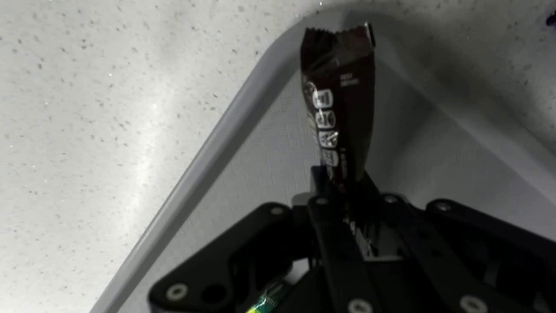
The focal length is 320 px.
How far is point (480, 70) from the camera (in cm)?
17.9
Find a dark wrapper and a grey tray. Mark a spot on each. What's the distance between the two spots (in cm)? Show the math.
Dark wrapper: pixel (336, 52), depth ~ 12.1 cm
Grey tray: pixel (454, 151), depth ~ 19.9 cm
Gap in the image plane ~ 9.5 cm
Depth gap = 19.9 - 12.1 = 7.8 cm
Total distance = sqrt(gap in the image plane**2 + depth gap**2) = sqrt(9.5**2 + 7.8**2) = 12.3 cm
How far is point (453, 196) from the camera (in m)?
0.213
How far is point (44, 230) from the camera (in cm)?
25.7
